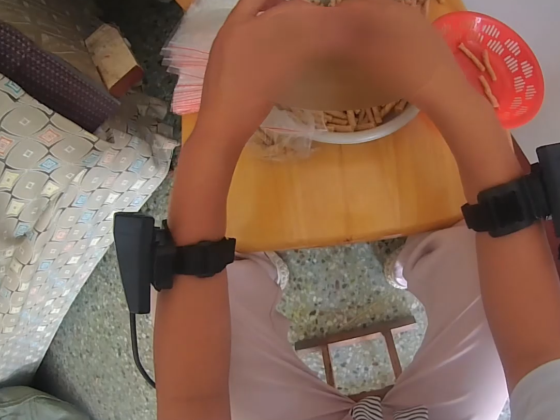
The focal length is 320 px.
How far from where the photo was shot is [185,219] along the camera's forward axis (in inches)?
9.14

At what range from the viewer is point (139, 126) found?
0.605 m

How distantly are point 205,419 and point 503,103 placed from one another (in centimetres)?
48.0

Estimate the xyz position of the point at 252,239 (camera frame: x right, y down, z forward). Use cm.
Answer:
(-3.3, 3.5, 38.0)

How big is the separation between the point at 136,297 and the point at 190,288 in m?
0.044

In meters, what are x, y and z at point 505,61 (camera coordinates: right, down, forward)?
(0.287, -0.216, 0.315)

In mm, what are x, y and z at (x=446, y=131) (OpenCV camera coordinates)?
(116, -60, 200)

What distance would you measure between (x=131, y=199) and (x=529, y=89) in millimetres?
828

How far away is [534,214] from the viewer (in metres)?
0.176

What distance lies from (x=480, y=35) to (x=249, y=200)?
0.378 meters

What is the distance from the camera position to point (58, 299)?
0.767m

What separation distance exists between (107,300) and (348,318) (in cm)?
78.3

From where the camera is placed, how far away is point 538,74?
0.278 meters

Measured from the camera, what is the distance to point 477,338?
10.08 inches

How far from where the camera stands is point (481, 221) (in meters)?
0.199

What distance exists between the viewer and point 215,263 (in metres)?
0.245

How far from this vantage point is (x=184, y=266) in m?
0.223
